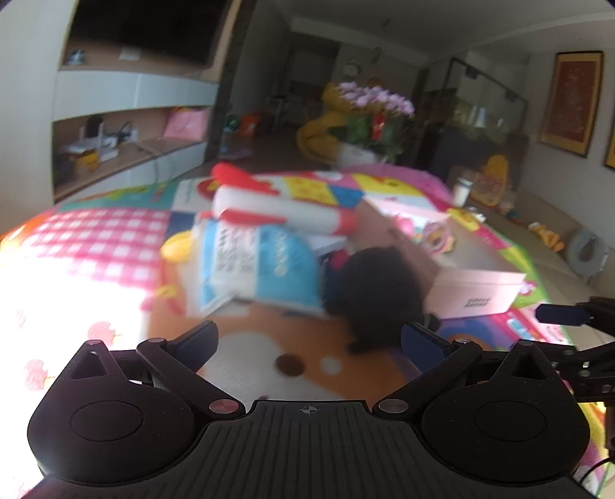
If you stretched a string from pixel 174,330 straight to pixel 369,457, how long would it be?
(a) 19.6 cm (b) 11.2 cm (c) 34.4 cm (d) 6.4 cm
(a) 19.6 cm
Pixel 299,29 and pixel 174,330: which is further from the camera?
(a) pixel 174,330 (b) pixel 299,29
(b) pixel 299,29
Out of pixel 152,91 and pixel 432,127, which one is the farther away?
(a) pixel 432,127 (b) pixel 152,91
(a) pixel 432,127
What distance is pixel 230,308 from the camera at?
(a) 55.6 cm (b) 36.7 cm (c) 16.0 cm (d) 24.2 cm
(d) 24.2 cm
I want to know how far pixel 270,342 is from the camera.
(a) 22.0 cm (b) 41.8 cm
(a) 22.0 cm
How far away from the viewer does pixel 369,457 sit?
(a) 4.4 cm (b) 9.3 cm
(a) 4.4 cm
